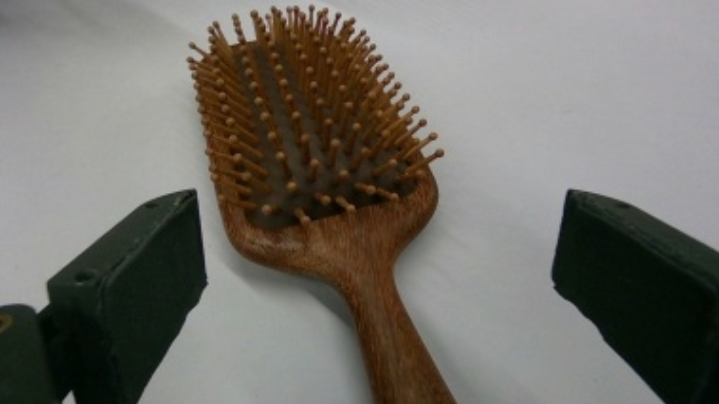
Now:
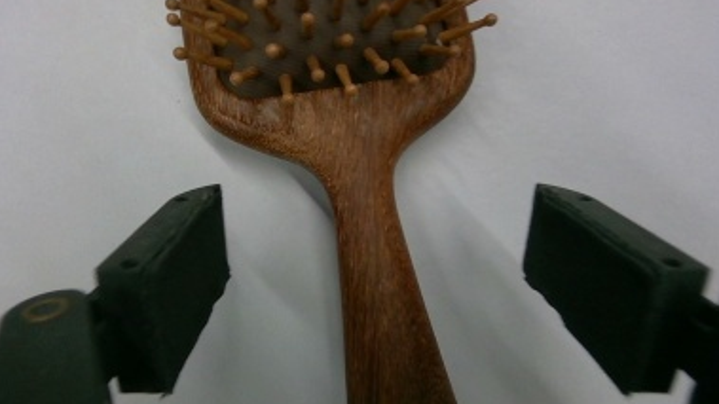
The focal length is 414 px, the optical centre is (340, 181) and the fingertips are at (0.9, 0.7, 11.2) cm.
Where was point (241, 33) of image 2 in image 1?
[264, 181]
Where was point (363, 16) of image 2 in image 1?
[350, 161]
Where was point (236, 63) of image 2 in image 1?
[260, 204]
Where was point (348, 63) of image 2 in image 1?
[344, 195]
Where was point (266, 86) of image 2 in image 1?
[284, 219]
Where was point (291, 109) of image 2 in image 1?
[305, 233]
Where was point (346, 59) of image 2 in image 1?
[342, 192]
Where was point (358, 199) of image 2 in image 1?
[369, 294]
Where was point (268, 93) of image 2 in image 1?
[286, 224]
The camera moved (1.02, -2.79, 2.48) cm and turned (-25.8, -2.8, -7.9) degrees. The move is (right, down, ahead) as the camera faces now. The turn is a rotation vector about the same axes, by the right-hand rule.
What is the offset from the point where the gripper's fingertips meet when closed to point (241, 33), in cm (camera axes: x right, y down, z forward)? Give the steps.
Match in image 1: (264, 181)
Lens distortion: small
With the camera's turn undone = (264, 181) rotated by (25.8, 2.8, 7.9) degrees = (292, -29)
Shift in y = -29 - 33 = -62 px
Pixels from centre = -29 - 181 = -210 px
Depth = (focal length · move down - pixels from centre · move ahead) / shift = (414 · (-2.79) - (-210) · 2.48) / (-62) = (-1155.06 - (-520.8)) / (-62) = -634.26 / (-62) = 10.2 cm
Right of the camera = (x - centre x) · depth / focal length = (241 - 340) · 10.2 / 414 = -2.4 cm
Down from the camera = (y - centre y) · depth / focal length = (33 - 181) · 10.2 / 414 = -3.6 cm
Offset = (right, down, depth) - fingertips = (-2.4, -3.6, 10.2) - (0.9, 0.7, 11.2) = (-3.3, -4.3, -1.0) cm
If I closed now, would that point be between the fingertips? no
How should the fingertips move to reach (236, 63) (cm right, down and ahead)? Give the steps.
Match in image 1: (260, 204)
Lens distortion: small
With the camera's turn undone = (260, 204) rotated by (25.8, 2.8, 7.9) degrees = (286, -2)
Shift in y = -2 - 63 = -65 px
Pixels from centre = -2 - 181 = -183 px
Depth = (focal length · move down - pixels from centre · move ahead) / shift = (414 · (-2.79) - (-183) · 2.48) / (-65) = (-1155.06 - (-453.84)) / (-65) = -701.22 / (-65) = 10.8 cm
Right of the camera = (x - centre x) · depth / focal length = (236 - 340) · 10.8 / 414 = -2.7 cm
Down from the camera = (y - centre y) · depth / focal length = (63 - 181) · 10.8 / 414 = -3.1 cm
Offset = (right, down, depth) - fingertips = (-2.7, -3.1, 10.8) - (0.9, 0.7, 11.2) = (-3.6, -3.8, -0.4) cm
If I closed now, would that point be between the fingertips? no
